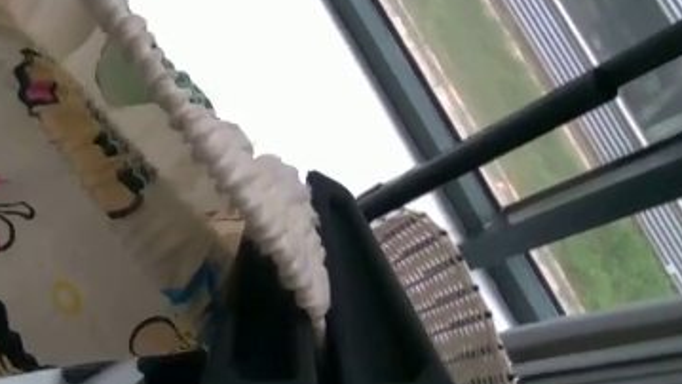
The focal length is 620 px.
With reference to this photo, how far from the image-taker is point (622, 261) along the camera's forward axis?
4.320 ft

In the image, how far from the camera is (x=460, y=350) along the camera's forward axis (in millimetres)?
786

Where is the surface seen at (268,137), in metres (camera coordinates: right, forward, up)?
(-0.143, 1.203, 0.106)

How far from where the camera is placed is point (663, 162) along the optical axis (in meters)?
1.12

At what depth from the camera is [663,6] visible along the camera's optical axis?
45.75 inches

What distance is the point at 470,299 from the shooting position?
2.552 feet

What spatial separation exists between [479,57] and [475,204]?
1.041 feet

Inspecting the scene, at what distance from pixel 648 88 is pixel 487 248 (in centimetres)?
42.1

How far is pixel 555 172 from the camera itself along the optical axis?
1368mm

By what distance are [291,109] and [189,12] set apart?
0.927ft

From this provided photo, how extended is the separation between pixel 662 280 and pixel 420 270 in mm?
701

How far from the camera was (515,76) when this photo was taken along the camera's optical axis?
1346mm

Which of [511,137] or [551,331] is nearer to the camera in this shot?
[511,137]

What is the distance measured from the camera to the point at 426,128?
1413 millimetres

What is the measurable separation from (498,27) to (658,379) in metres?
0.72

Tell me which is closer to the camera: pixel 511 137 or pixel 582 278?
pixel 511 137

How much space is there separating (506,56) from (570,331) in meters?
0.56

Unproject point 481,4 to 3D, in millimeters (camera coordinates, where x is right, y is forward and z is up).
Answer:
(285, 1331, 386)

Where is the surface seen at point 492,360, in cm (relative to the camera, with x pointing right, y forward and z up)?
(17.8, 75.6, -20.0)

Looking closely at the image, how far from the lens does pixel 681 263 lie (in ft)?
4.10
